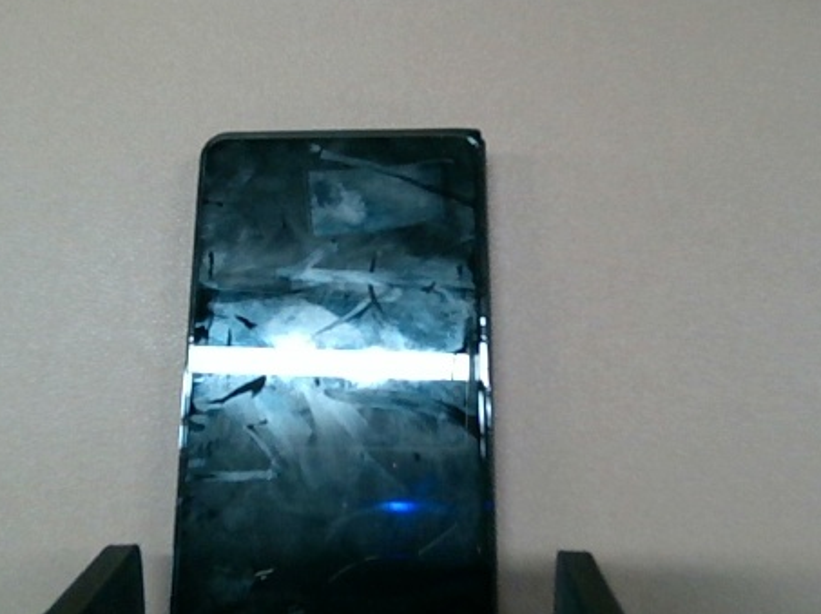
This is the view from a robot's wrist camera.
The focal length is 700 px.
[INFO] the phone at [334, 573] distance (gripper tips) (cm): 1.4
